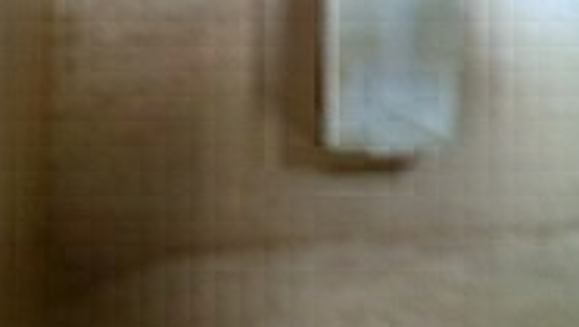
Operator: How much deeper does the point at [474, 188] sit in the image than the point at [14, 241]?
Robot: 41 mm.
Operator: Guess how far the point at [480, 147] is from the lens.
Robot: 260 mm.
Operator: Tell me how far into the scene the point at [381, 322] sits, measured from the camera.
Robot: 259 mm.
Operator: What depth does the camera see the point at [480, 132] at?
Robot: 261 mm.
Operator: Could you work out the distance between the point at [14, 241] and the point at [474, 188]?
Robot: 120 mm.
Operator: Roughly how far is the point at [480, 147] from the point at [480, 132] in the actual scene?
Robot: 4 mm.
Operator: Depth of the point at [387, 269] from the viewer?
Robot: 259 mm.
Operator: What's the camera's distance to the point at [505, 297]?
Robot: 260 mm.
